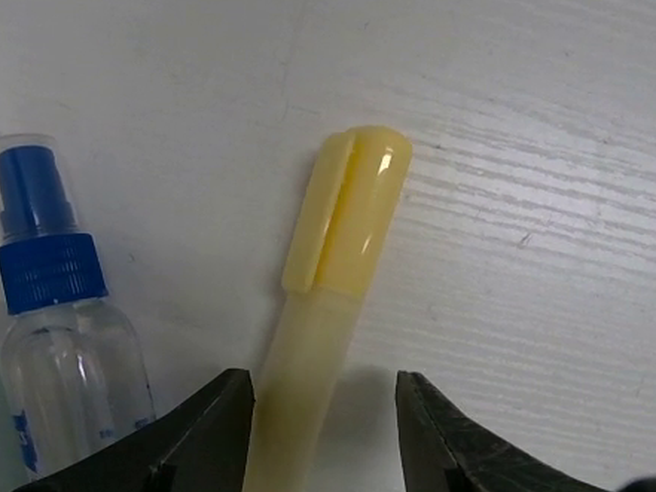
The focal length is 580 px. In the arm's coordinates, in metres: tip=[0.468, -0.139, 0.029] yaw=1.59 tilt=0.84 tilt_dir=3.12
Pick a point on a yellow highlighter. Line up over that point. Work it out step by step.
Yellow highlighter: at (362, 162)
Where the gripper would land: (322, 379)
Offset right in the image ≈ 0.011 m
Offset up in the image ≈ 0.055 m
Image right, in the arm's axes = (cos(yaw), sin(yaw)) = (cos(1.59), sin(1.59)) = (-0.019, 1.000)
Image up, in the arm's axes = (-sin(yaw), cos(yaw)) = (-1.000, -0.019)
Move = offset right × image right + offset up × image up = 0.011 × (-0.019, 1.000) + 0.055 × (-1.000, -0.019) = (-0.055, 0.010) m
New position = tip + move = (0.468, -0.139) + (-0.055, 0.010) = (0.413, -0.129) m
Length of the move = √((-0.055)² + 0.010²) = 0.056 m
Lined up before moving (within 0.02 m)? 0.056 ≥ 0.02, so no
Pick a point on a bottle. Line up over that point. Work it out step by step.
Bottle: at (70, 355)
Where the gripper would land: (322, 379)
Offset right in the image ≈ -0.060 m
Offset up in the image ≈ 0.009 m
Image right, in the arm's axes = (cos(yaw), sin(yaw)) = (cos(1.59), sin(1.59)) = (-0.019, 1.000)
Image up, in the arm's axes = (-sin(yaw), cos(yaw)) = (-1.000, -0.019)
Move = offset right × image right + offset up × image up = -0.060 × (-0.019, 1.000) + 0.009 × (-1.000, -0.019) = (-0.008, -0.060) m
New position = tip + move = (0.468, -0.139) + (-0.008, -0.060) = (0.460, -0.199) m
Length of the move = √((-0.008)² + (-0.060)²) = 0.061 m
Lined up before moving (within 0.02 m)? 0.061 ≥ 0.02, so no
